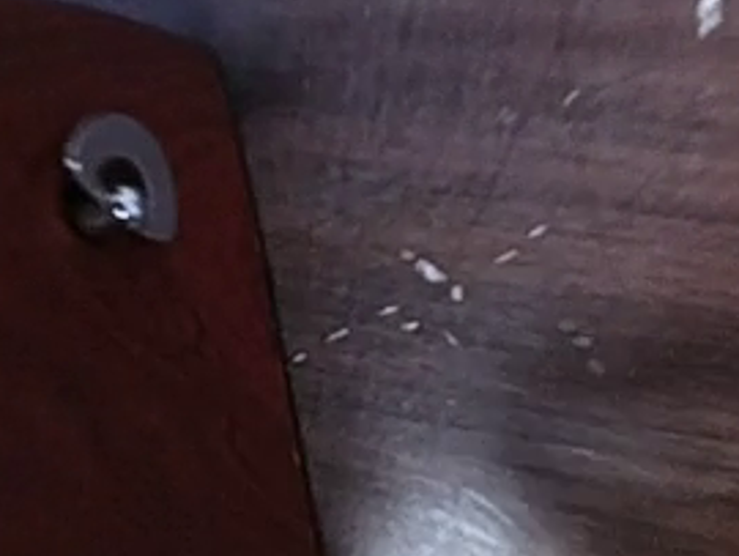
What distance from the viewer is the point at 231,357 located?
0.138 metres

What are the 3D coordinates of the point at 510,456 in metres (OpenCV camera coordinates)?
(0.020, 0.026, 0.132)

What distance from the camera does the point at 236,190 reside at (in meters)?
0.145

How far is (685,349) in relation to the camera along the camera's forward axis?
0.399ft

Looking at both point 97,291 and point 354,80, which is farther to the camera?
point 354,80

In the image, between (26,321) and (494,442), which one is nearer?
(26,321)

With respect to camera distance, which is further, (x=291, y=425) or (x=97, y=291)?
(x=291, y=425)

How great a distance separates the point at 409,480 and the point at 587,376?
3.1 cm

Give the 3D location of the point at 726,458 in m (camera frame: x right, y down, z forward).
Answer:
(0.048, 0.026, 0.119)

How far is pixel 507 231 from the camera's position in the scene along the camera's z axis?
5.19 inches

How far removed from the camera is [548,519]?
0.425ft

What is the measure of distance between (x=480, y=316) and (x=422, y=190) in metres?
0.021

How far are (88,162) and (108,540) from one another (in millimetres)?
50

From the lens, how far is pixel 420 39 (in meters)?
0.137

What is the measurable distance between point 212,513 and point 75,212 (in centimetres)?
4.6

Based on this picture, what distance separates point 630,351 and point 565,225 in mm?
20

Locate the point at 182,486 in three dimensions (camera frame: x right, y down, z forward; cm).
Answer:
(-2.6, 2.9, 12.5)

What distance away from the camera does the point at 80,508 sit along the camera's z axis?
4.41 inches

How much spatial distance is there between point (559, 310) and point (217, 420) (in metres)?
0.051

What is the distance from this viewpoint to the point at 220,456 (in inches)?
5.17

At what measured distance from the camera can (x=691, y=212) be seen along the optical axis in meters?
0.121
